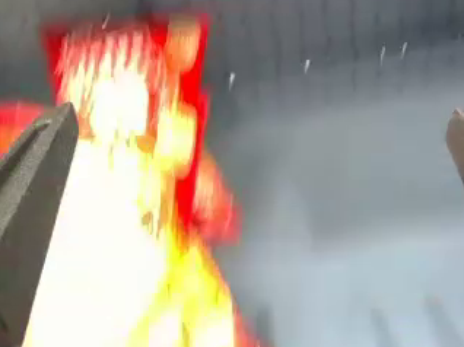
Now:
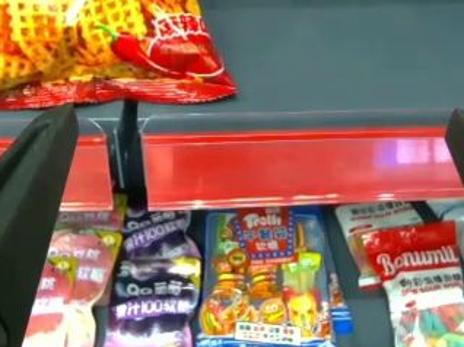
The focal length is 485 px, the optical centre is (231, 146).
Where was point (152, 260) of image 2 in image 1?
out of view
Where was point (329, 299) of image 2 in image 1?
out of view
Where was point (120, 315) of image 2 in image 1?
out of view
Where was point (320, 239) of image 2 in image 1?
out of view
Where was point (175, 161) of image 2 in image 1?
out of view
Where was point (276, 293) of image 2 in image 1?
out of view
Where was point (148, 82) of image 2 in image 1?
out of view
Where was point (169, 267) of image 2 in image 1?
out of view
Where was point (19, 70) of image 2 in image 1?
out of view
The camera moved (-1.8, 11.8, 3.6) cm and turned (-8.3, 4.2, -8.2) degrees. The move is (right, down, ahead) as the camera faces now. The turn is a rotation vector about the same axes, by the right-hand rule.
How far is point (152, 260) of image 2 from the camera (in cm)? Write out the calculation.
Match in image 1: out of view, so can't triangulate
Estimated depth ≈ 53.8 cm
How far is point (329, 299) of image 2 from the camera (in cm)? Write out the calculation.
Match in image 1: out of view, so can't triangulate
Estimated depth ≈ 50.2 cm
